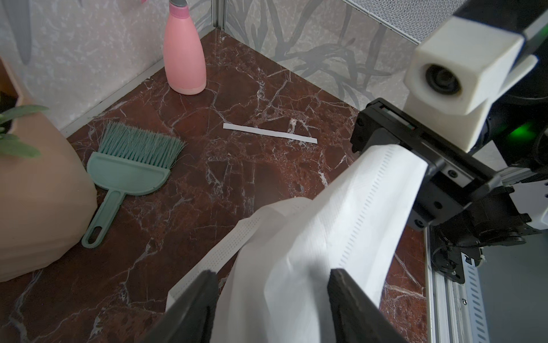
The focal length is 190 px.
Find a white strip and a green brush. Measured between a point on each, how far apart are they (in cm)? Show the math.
White strip: at (267, 132), depth: about 44.9 cm
Green brush: at (134, 160), depth: about 33.0 cm
Difference in the image plane: about 23.5 cm
Depth difference = 44.9 - 33.0 = 11.9 cm
Total distance = sqrt(difference in the image plane^2 + depth difference^2) = sqrt(23.5^2 + 11.9^2) = 26.3 cm
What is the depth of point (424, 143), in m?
0.139
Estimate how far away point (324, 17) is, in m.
0.517
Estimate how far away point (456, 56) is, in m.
0.086
